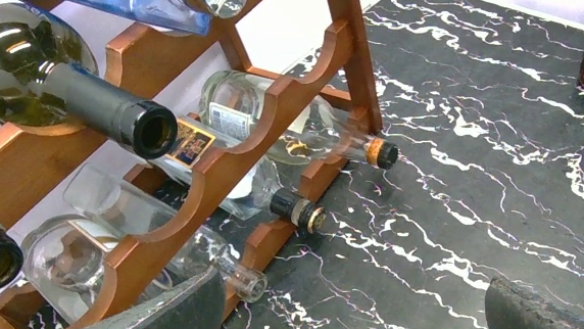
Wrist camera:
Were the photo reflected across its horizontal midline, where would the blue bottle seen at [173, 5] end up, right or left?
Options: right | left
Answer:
left
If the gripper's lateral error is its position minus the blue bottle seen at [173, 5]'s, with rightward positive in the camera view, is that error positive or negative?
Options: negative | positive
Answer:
positive
